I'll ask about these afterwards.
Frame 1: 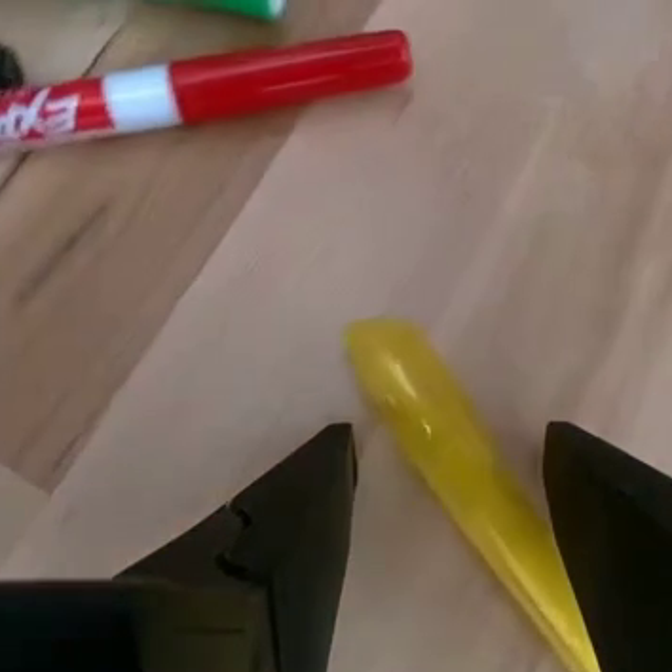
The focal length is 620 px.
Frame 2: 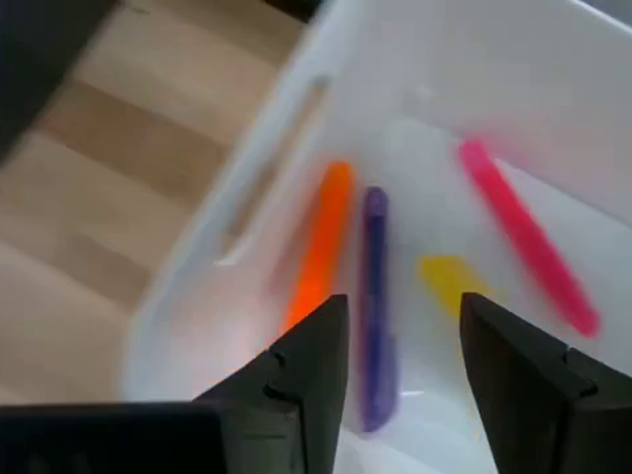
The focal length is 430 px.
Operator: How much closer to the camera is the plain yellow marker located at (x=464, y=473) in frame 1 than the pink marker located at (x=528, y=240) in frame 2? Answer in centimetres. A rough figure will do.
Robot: 7
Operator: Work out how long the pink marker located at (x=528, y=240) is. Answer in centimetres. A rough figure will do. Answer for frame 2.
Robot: 9
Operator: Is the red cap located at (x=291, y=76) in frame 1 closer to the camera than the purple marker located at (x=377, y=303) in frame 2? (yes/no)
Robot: Yes
